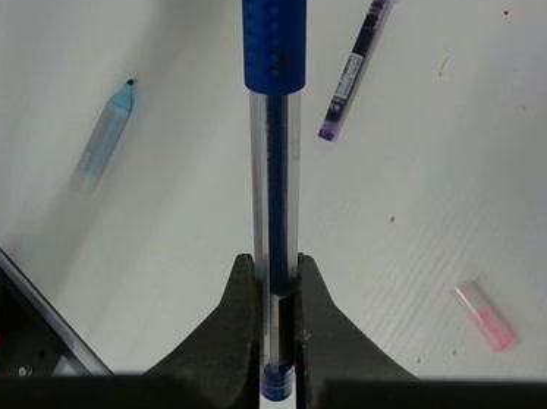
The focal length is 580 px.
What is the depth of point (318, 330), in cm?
9.6
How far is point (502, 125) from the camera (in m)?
0.32
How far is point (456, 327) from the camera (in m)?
0.31
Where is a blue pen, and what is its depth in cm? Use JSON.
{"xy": [119, 107], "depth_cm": 47.1}
